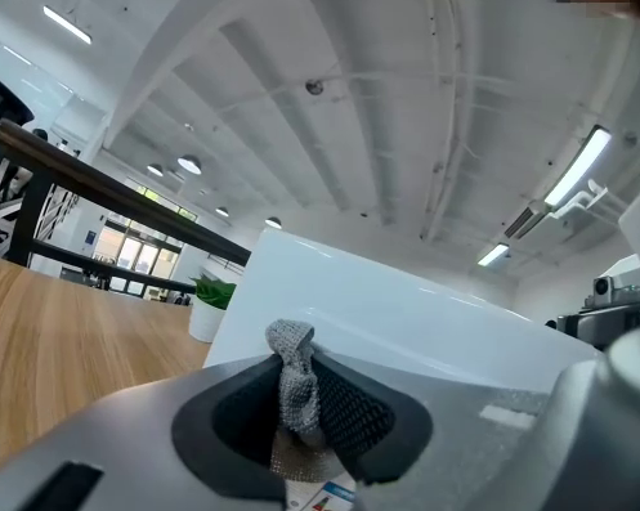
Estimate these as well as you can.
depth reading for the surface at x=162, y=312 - 0.43 meters
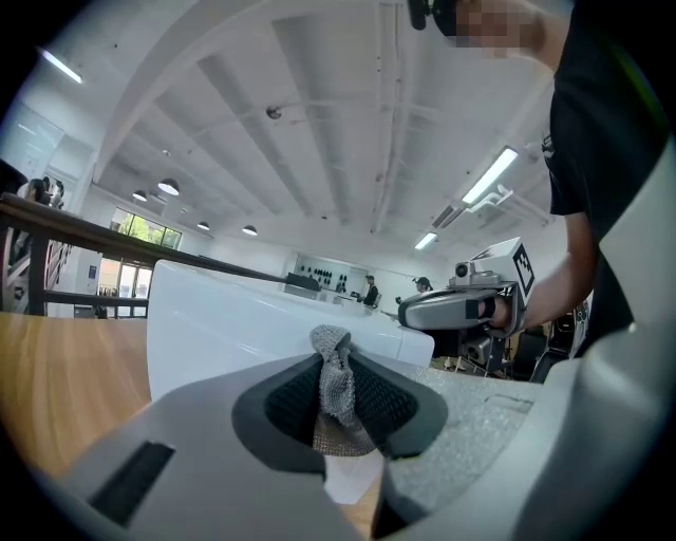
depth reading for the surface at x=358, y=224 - 6.09 meters
